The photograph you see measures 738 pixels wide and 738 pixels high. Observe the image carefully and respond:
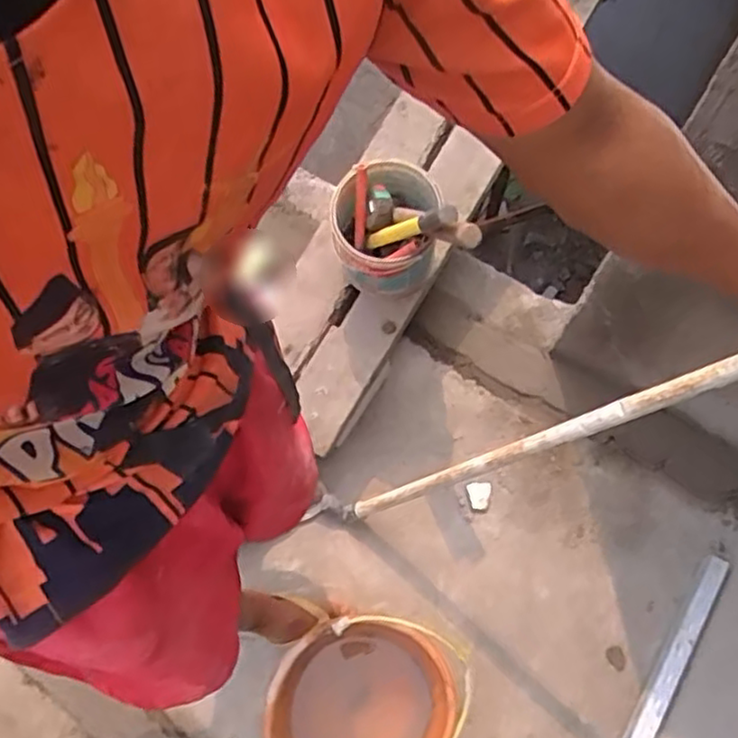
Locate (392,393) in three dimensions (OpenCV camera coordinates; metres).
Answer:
(0.049, 0.051, 1.427)

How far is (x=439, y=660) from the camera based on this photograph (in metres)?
1.085

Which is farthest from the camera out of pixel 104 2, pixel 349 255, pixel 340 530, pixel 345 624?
pixel 340 530

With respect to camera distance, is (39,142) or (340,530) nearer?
(39,142)

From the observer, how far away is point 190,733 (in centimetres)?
121.1

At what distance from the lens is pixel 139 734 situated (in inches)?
46.93

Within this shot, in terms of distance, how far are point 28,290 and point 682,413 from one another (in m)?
1.324

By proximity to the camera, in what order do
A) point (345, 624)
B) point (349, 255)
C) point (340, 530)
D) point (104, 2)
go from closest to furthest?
point (104, 2), point (345, 624), point (349, 255), point (340, 530)

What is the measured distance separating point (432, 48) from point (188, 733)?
4.015ft

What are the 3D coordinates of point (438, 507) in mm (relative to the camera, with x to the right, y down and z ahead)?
(136, 269, 1359)

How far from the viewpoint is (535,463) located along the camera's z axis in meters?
1.375

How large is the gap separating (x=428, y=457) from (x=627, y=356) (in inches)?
16.63

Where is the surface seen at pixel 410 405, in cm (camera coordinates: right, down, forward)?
(8.3, 7.4, 142.1)

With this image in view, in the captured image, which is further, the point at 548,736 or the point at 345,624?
the point at 548,736

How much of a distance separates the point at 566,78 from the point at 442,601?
43.62 inches

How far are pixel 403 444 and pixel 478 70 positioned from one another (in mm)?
1082

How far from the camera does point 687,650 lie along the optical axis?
1.192 meters

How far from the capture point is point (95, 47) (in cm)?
20.2

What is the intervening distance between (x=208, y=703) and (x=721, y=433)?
1.059 m

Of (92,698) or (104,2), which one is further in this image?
(92,698)

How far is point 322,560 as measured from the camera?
4.253ft

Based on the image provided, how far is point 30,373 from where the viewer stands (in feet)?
0.981

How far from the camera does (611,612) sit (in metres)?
1.264
